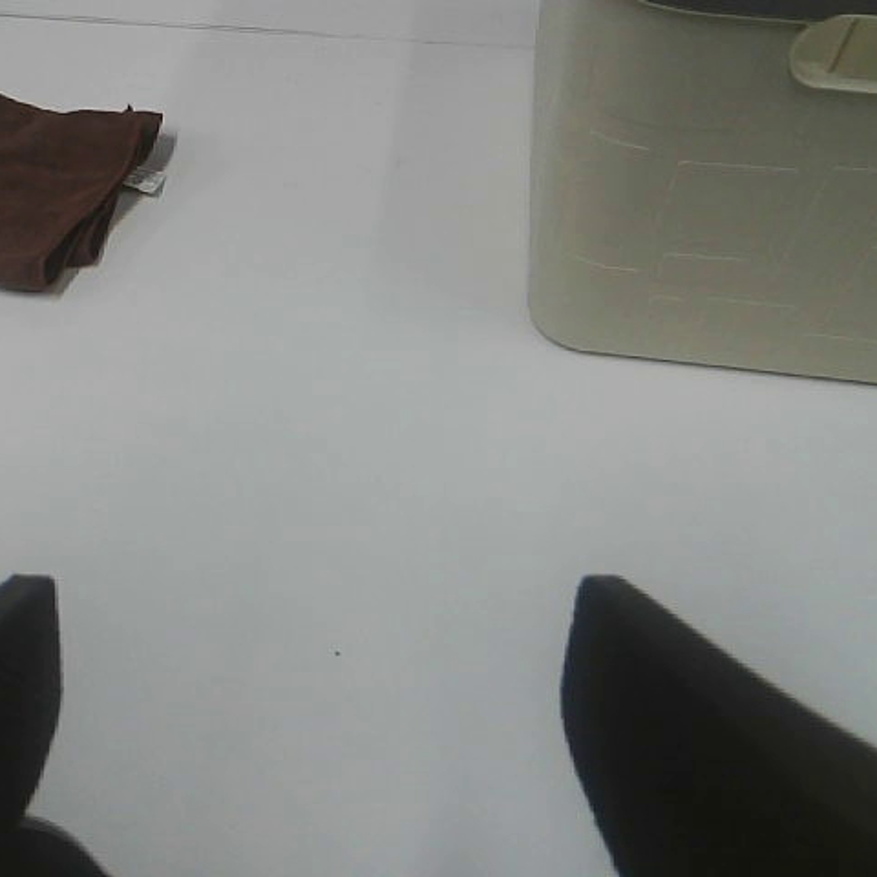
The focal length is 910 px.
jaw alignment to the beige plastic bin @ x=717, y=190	15.1 cm right, 2.6 cm up
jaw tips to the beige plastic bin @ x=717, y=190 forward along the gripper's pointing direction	23.6 cm
